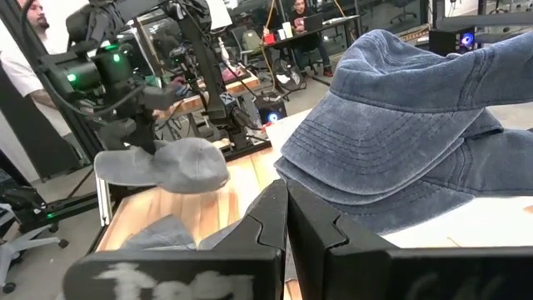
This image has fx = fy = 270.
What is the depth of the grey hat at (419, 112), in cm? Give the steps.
Actual size: about 13.8 cm
Opposite edges: (339, 64), (483, 150)
Apparent size = sqrt((483 - 339)^2 + (150 - 64)^2) = 168 px
Distance from the camera = focal length * actual size / apparent size = 270 * 13.8 / 168 = 22.2 cm
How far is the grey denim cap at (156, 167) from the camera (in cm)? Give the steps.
Actual size: about 23.9 cm
Opposite edges: (96, 172), (225, 163)
Apparent size = sqrt((225 - 96)^2 + (172 - 163)^2) = 129 px
Distance from the camera = focal length * actual size / apparent size = 270 * 23.9 / 129 = 50.0 cm
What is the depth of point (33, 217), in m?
0.746
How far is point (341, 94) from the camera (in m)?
0.239
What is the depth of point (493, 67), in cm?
18.4
